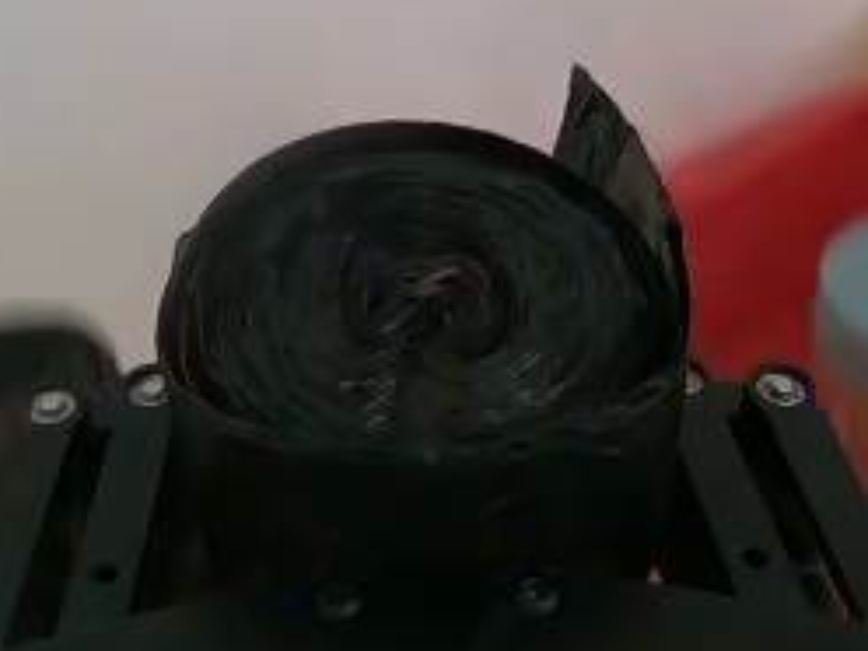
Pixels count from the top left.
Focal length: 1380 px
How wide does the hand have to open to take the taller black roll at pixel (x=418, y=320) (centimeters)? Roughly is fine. 5 centimeters
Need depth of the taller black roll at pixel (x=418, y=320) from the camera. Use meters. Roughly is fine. 0.13 meters
